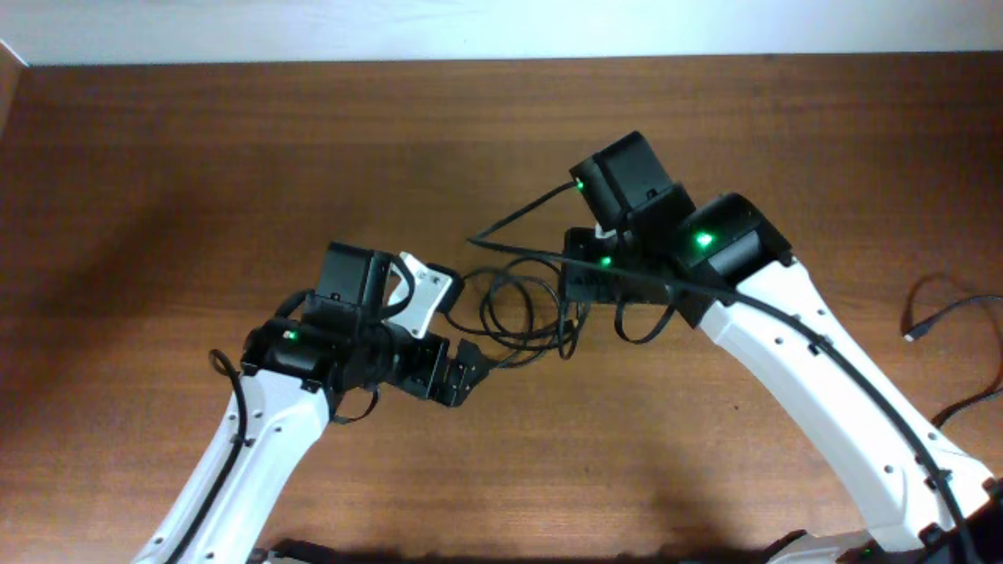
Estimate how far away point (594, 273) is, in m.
0.63
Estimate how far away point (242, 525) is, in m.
0.46
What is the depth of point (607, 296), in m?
0.64
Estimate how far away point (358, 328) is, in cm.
60.7
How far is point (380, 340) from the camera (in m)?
0.66
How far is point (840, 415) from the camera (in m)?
0.42
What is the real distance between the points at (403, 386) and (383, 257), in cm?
14.7
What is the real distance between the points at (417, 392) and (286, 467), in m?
0.20
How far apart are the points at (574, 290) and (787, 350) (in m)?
0.23
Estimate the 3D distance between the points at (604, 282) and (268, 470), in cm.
30.7
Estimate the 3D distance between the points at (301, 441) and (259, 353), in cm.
7.5
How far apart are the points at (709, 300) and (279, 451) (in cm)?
30.9
